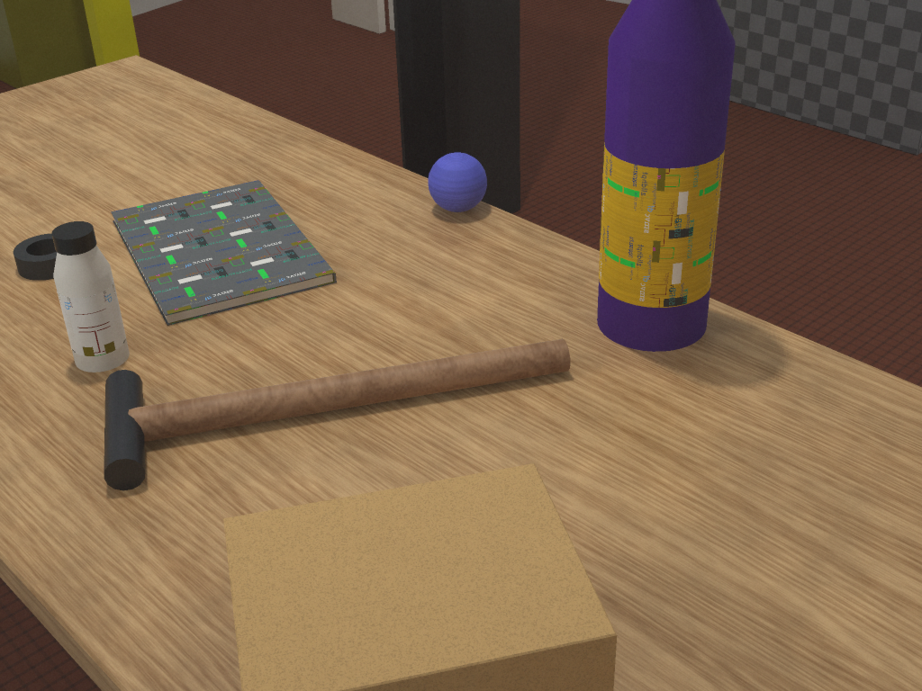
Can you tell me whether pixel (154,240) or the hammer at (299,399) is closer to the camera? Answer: The hammer at (299,399).
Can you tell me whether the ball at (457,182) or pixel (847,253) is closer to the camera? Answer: The ball at (457,182).
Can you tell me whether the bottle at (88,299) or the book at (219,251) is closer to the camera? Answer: The bottle.
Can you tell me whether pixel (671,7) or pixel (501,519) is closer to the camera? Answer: Pixel (501,519).
